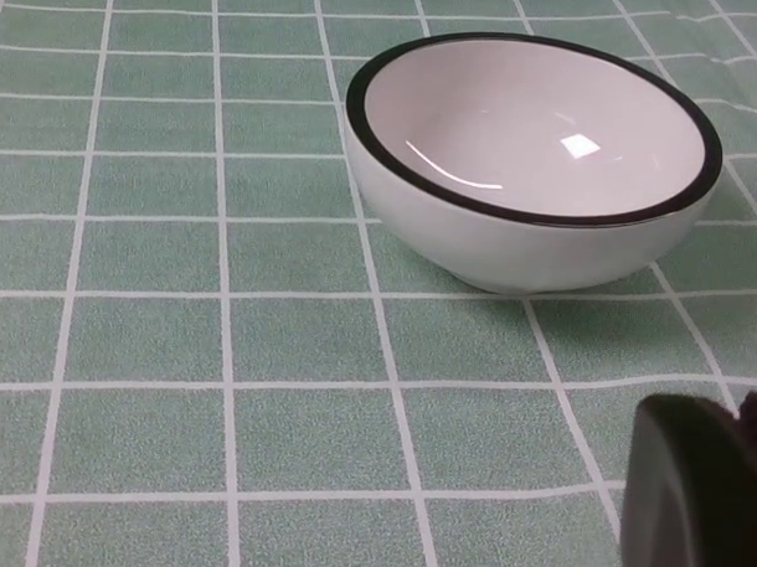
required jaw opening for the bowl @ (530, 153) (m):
0.11
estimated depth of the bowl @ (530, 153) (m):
0.38
